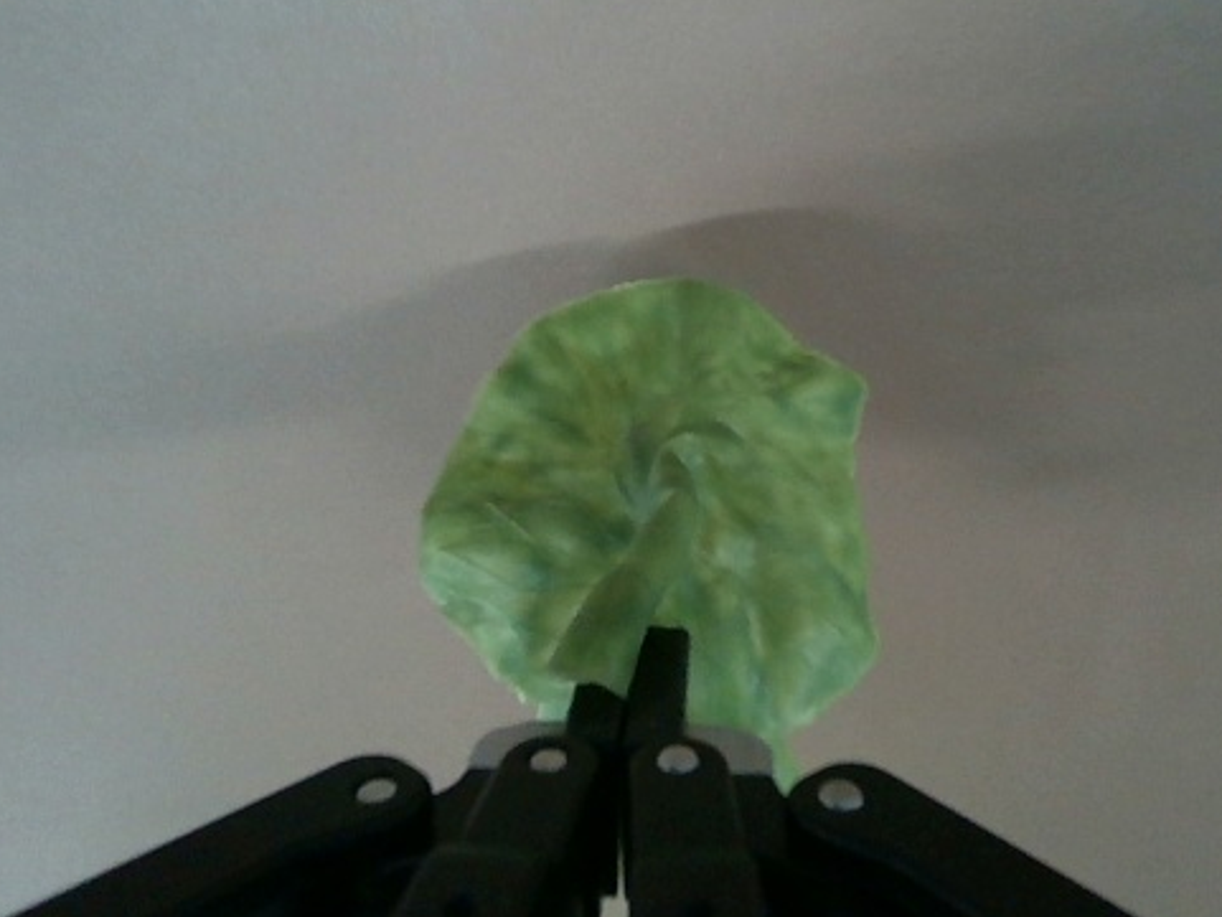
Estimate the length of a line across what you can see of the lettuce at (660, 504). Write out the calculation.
Actual size: about 8.0 cm
Edges: (440, 472), (862, 534)
Size in the image = sqrt((862 - 440)^2 + (534 - 472)^2) = 427 px
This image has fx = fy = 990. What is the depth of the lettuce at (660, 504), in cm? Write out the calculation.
Distance from the camera = focal length * actual size / size in the image = 990 * 8.0 / 427 = 18.5 cm
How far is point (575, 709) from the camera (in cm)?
13.2
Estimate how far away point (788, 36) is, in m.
0.245
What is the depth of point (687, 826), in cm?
10.0
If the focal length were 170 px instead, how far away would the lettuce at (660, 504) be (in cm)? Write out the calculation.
Distance from the camera = focal length * actual size / size in the image = 170 * 8.0 / 427 = 3.2 cm
